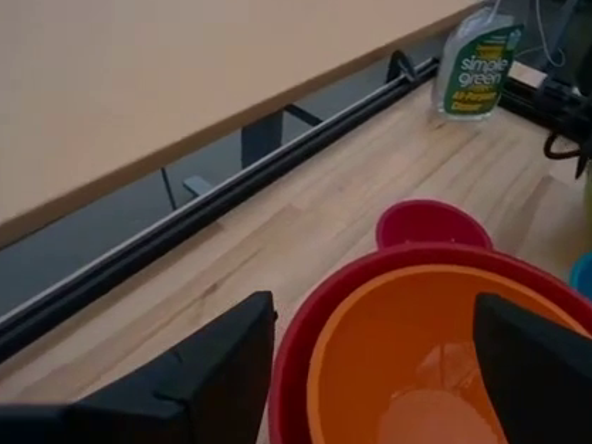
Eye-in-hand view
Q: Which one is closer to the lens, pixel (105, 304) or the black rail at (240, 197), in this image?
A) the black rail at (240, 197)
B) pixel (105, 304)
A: B
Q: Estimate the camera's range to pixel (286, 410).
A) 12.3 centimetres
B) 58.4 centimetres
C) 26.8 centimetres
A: C
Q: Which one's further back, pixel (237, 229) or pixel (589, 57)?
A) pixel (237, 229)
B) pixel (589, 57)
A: A
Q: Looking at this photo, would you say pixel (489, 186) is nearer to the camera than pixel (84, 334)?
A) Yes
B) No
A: B
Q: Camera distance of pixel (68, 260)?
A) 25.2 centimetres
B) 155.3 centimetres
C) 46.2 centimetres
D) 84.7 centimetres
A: C
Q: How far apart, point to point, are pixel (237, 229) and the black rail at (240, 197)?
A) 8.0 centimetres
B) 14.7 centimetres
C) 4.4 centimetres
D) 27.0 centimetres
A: C
